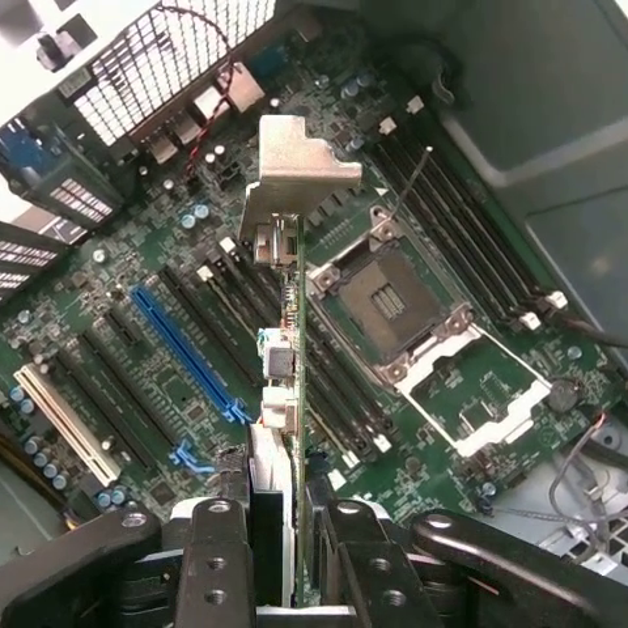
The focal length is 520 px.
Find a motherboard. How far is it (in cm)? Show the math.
Pixel: (431, 347)
Edges: (92, 508), (485, 188)
Size in the image = sqrt((485 - 92)^2 + (508 - 188)^2) = 507 px
True size: about 31.1 cm
Distance from the camera = focal length * true size / size in the image = 520 * 31.1 / 507 = 31.9 cm
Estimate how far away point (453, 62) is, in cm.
27.1
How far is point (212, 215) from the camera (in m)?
0.311
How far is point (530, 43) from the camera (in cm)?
22.1
